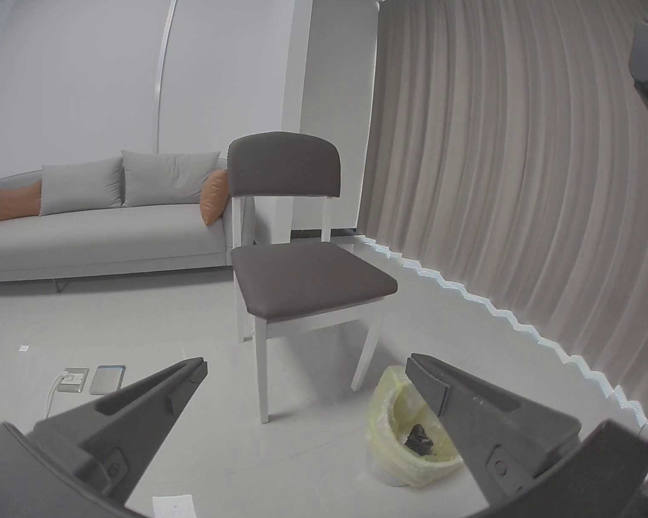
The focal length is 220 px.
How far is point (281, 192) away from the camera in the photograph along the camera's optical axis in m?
0.675

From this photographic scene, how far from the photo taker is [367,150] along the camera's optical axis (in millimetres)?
2239

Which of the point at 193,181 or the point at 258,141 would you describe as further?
the point at 193,181

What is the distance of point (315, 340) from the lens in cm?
93.2

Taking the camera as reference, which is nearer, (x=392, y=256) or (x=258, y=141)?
(x=258, y=141)

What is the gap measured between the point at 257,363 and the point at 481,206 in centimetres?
168.3

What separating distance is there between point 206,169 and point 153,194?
0.414 meters

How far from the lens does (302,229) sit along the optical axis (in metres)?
2.214

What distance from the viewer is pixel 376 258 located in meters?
1.997

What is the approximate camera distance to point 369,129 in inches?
85.02

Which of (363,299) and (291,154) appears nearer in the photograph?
(363,299)

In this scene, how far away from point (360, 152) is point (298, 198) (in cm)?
88.6

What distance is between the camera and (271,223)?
52.03 inches

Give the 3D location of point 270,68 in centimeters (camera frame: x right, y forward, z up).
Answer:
(-31.3, 108.8, 123.0)

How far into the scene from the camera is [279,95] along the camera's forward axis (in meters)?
1.049

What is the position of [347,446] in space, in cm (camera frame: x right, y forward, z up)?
(8.1, 51.5, -53.9)

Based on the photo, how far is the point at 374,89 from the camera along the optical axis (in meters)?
1.988

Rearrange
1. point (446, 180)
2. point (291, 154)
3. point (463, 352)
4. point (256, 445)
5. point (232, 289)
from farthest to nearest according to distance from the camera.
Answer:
point (446, 180)
point (232, 289)
point (463, 352)
point (291, 154)
point (256, 445)

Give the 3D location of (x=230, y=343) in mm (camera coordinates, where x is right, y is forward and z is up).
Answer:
(-380, 820, -356)

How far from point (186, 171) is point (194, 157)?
5.00 inches

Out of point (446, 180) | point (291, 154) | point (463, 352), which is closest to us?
point (291, 154)

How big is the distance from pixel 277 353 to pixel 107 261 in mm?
1024

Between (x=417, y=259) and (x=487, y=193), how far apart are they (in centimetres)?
80.7
